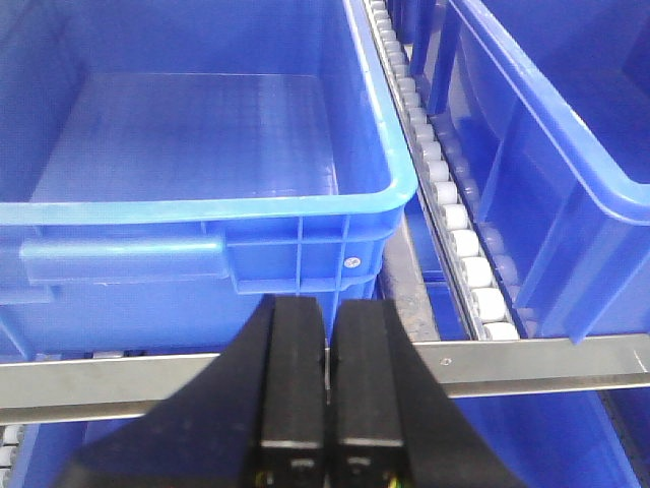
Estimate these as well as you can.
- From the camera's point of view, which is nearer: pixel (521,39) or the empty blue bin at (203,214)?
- The empty blue bin at (203,214).
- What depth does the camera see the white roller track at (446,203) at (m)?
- 0.525 m.
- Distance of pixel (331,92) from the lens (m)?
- 0.542 m.
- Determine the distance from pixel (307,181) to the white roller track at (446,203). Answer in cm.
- 14.8 cm.
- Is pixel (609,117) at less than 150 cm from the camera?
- Yep.
